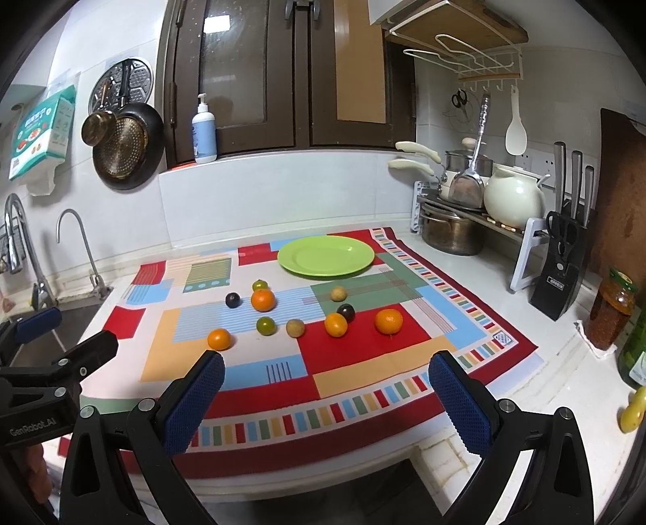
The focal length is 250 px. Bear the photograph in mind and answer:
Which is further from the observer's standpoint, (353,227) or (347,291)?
(353,227)

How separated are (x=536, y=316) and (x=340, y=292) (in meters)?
0.400

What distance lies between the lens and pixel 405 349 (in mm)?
325

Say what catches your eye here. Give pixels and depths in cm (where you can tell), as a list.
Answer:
- jar (612, 309)
- empty green plate (325, 255): 58.8 cm
- white kettle (513, 196): 38.0 cm
- knife block (559, 267)
- colourful patchwork mat (363, 364): 30.5 cm

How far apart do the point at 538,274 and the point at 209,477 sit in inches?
28.69

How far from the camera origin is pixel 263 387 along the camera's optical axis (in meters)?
0.272

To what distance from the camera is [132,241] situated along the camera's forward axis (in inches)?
20.70

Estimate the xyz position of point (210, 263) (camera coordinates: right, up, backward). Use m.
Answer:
(-0.292, 0.036, -0.577)

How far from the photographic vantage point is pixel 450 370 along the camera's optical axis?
84 millimetres

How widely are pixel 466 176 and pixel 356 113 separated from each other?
1.220 ft

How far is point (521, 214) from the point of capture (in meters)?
0.381

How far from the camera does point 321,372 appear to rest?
0.964 feet

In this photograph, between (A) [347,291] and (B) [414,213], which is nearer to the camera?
(A) [347,291]

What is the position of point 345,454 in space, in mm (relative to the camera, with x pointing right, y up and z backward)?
(19, -171, -197)

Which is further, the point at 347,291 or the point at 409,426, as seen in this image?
the point at 347,291

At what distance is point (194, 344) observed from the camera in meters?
0.330

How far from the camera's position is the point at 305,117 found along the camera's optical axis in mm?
583

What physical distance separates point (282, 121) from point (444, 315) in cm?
61.3
